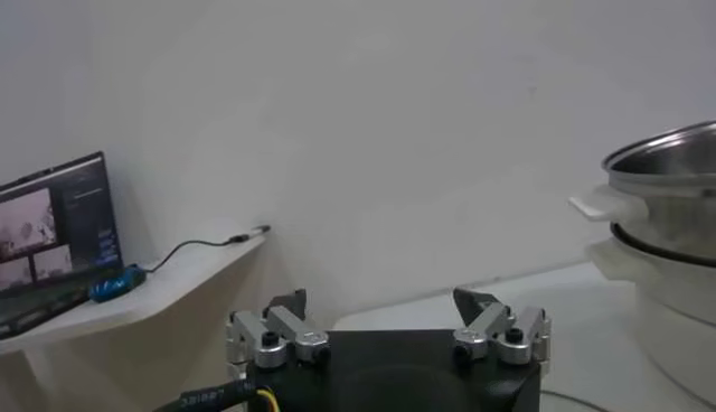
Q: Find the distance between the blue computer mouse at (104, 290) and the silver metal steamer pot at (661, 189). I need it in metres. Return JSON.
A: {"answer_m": 0.665}
